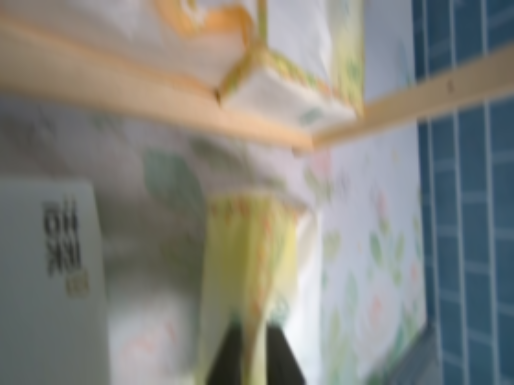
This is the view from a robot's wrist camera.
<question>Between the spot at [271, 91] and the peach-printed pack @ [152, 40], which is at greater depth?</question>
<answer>spot at [271, 91]</answer>
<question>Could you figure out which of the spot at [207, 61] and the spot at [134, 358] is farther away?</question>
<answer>spot at [134, 358]</answer>
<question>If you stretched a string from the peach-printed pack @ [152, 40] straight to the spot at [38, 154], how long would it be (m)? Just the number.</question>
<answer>0.077</answer>
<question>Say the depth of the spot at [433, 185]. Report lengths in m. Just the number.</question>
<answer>0.463</answer>
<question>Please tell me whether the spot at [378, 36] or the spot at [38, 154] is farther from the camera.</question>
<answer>spot at [378, 36]</answer>
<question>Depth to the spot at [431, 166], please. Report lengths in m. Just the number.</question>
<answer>0.466</answer>
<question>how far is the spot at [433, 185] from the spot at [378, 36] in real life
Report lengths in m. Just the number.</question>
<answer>0.306</answer>
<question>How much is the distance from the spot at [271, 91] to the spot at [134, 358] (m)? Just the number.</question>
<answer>0.162</answer>
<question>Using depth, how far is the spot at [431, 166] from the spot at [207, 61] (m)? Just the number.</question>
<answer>0.534</answer>
